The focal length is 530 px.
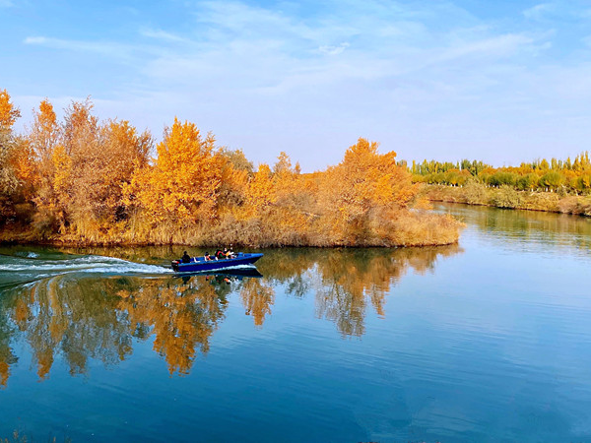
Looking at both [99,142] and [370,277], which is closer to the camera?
[370,277]

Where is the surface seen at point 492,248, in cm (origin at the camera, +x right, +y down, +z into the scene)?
(1616, 223, 4359)

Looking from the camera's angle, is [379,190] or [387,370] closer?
[387,370]

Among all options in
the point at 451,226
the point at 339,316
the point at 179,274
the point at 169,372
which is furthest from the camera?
the point at 451,226

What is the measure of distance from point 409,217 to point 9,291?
3603 centimetres

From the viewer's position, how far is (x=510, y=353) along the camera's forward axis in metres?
17.4

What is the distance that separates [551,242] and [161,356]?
4237 cm

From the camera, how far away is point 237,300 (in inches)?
945

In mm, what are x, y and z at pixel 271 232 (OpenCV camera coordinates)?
(-1869, 877, 40595)

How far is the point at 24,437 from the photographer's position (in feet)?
35.5

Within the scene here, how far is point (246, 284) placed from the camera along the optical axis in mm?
28014

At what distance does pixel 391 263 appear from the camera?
118 feet

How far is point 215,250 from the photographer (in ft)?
127

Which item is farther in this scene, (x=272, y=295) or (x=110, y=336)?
(x=272, y=295)

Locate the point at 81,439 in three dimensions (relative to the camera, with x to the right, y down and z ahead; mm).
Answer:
(-4455, 4537, 10840)

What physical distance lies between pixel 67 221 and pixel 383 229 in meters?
25.5

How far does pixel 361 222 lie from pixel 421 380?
29.7 metres

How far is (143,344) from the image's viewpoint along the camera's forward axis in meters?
17.3

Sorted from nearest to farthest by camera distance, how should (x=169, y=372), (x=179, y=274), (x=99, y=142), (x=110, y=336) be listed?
1. (x=169, y=372)
2. (x=110, y=336)
3. (x=179, y=274)
4. (x=99, y=142)

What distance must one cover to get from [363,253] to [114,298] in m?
21.3

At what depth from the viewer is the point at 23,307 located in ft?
69.1

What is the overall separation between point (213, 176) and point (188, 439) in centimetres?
3245

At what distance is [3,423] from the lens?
11.5 meters
